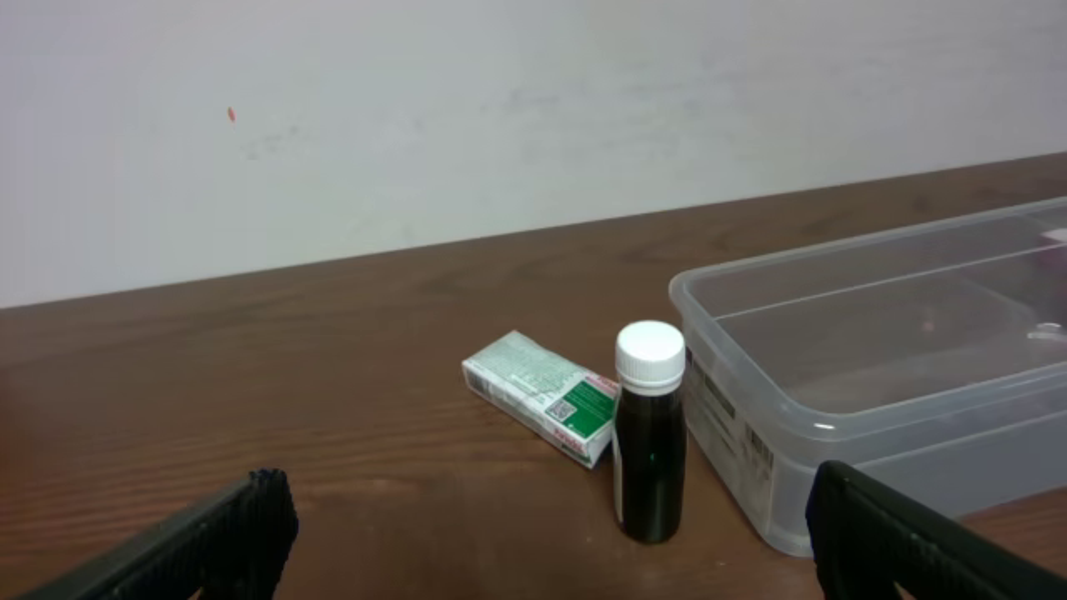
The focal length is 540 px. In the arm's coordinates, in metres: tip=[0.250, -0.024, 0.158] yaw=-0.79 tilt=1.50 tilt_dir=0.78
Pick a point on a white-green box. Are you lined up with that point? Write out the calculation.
White-green box: at (542, 395)
Where the gripper would land if lowered vertically: below the image
Error right in the image ≈ -0.007 m
Error up in the image ≈ 0.193 m
Image right, in the arm's axes = (cos(yaw), sin(yaw)) = (cos(-0.79), sin(-0.79)) = (0.704, -0.710)
Image up, in the arm's axes = (-sin(yaw), cos(yaw)) = (0.710, 0.704)
Move = error right · image right + error up · image up = -0.007 · (0.704, -0.710) + 0.193 · (0.710, 0.704) = (0.132, 0.141) m
Goal = tip + move = (0.250, -0.024) + (0.132, 0.141) = (0.382, 0.117) m
Length of the move = √(0.132² + 0.141²) = 0.193 m
Lined up (within 0.02 m)? 0.193 ≥ 0.02, so no
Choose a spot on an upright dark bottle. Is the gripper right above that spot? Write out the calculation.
Upright dark bottle: at (649, 435)
Where the gripper would land if lowered vertically: below the image
Error right in the image ≈ 0.043 m
Error up in the image ≈ 0.112 m
Image right, in the arm's axes = (cos(yaw), sin(yaw)) = (cos(-0.79), sin(-0.79)) = (0.704, -0.710)
Image up, in the arm's axes = (-sin(yaw), cos(yaw)) = (0.710, 0.704)
Move = error right · image right + error up · image up = 0.043 · (0.704, -0.710) + 0.112 · (0.710, 0.704) = (0.110, 0.048) m
Goal = tip + move = (0.250, -0.024) + (0.110, 0.048) = (0.360, 0.024) m
Length of the move = √(0.110² + 0.048²) = 0.120 m
Lined up (within 0.02 m)? 0.120 ≥ 0.02, so no
